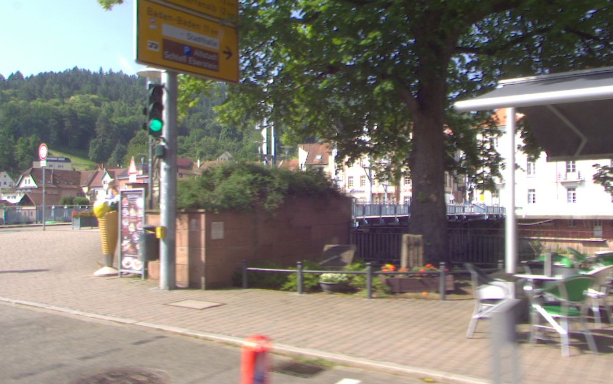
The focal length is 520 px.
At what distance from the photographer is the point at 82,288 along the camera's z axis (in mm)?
9173

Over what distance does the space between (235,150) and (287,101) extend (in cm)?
170

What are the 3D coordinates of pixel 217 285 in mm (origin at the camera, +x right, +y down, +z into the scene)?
(-1620, 1629, 9533)

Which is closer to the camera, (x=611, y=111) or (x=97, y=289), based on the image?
(x=611, y=111)

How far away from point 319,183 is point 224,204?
9.41 ft

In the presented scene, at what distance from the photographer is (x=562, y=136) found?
9313mm

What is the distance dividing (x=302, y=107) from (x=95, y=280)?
7.47 m

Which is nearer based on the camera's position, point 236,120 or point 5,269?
point 5,269

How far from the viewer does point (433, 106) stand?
35.8 feet

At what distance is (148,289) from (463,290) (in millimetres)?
5635

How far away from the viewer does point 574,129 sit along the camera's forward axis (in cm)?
891

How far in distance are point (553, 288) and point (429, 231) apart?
14.4 feet

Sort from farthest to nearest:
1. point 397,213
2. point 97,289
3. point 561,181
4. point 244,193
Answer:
point 561,181, point 397,213, point 244,193, point 97,289

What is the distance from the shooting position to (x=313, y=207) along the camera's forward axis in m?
11.5

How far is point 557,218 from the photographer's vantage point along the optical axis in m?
56.6

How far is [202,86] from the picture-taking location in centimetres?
1190

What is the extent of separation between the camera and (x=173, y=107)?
9.31 metres

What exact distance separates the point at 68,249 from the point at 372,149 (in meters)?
8.50

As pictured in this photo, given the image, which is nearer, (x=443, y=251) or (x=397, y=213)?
(x=443, y=251)

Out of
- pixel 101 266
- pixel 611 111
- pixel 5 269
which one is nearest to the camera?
pixel 611 111

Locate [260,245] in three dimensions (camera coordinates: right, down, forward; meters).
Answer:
(-0.92, 1.04, 10.60)

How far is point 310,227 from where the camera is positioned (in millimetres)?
12039

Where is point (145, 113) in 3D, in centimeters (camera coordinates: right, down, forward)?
(-291, -136, 951)
